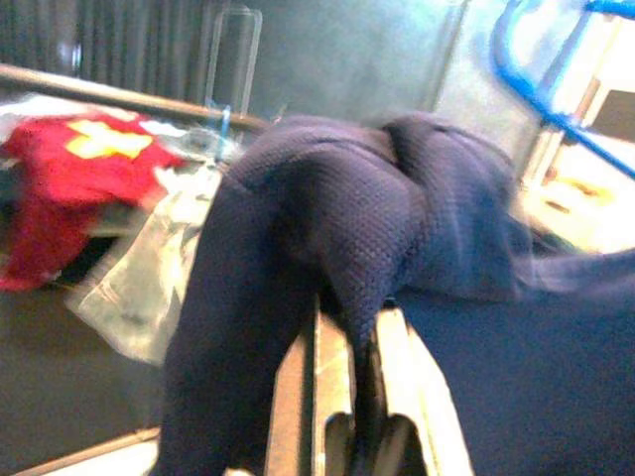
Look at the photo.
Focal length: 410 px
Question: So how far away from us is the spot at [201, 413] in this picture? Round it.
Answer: Around 10 centimeters.

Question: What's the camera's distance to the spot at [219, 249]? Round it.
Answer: Around 10 centimeters.

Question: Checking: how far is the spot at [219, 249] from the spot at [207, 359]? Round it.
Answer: Around 3 centimeters.

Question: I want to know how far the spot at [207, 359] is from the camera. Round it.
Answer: Around 10 centimeters.

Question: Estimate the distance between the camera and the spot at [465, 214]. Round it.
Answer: Around 9 centimeters.

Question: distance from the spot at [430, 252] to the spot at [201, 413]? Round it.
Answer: Around 7 centimeters.

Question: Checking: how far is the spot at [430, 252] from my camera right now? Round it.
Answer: Around 9 centimeters.

